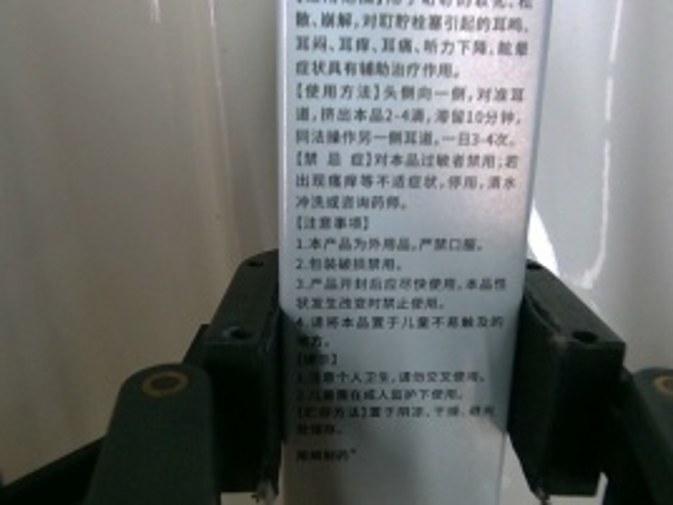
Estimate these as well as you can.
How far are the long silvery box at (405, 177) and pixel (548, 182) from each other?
0.113 m
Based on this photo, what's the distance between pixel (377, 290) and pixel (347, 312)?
0.006 m
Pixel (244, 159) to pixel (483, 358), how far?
0.106 m
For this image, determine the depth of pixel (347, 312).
0.082 m
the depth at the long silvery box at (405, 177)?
0.078 m
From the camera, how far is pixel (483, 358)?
0.084 m
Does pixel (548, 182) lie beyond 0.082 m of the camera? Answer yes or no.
yes
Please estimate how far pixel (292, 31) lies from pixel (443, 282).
0.041 m
